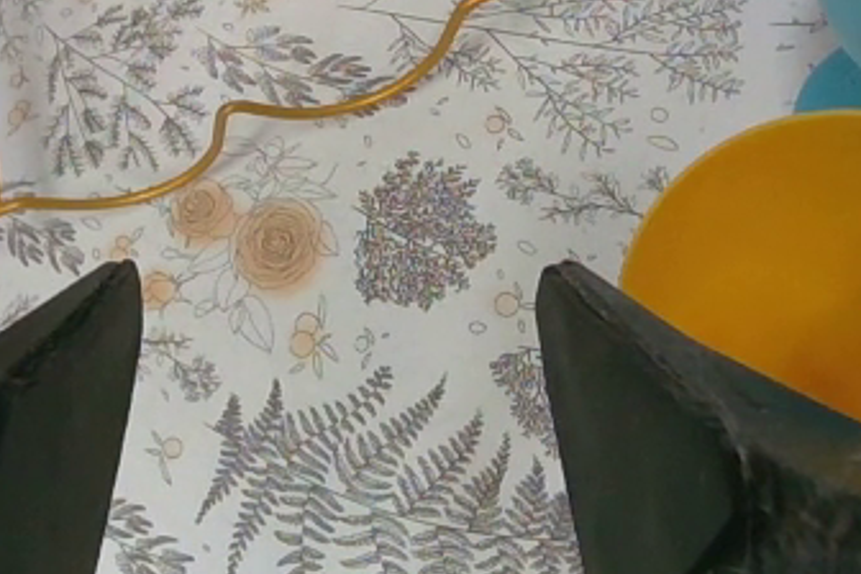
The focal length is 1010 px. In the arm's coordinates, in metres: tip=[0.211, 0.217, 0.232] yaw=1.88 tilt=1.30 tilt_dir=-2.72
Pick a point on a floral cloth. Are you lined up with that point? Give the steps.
Floral cloth: at (344, 570)
Where the gripper would land if it went straight down: (583, 454)
Gap right in the image ≈ -0.087 m
Gap up in the image ≈ -0.037 m
Image right, in the arm's axes = (cos(yaw), sin(yaw)) = (cos(1.88), sin(1.88)) = (-0.304, 0.953)
Image up, in the arm's axes = (-sin(yaw), cos(yaw)) = (-0.953, -0.304)
Move = gap right × image right + gap up × image up = -0.087 × (-0.304, 0.953) + (-0.037) × (-0.953, -0.304) = (0.062, -0.072) m
Target = tip + move = (0.211, 0.217) + (0.062, -0.072) = (0.273, 0.145) m
Distance to move = √(0.062² + (-0.072)²) = 0.095 m
Lined up (within 0.02 m)? 0.095 ≥ 0.02, so no
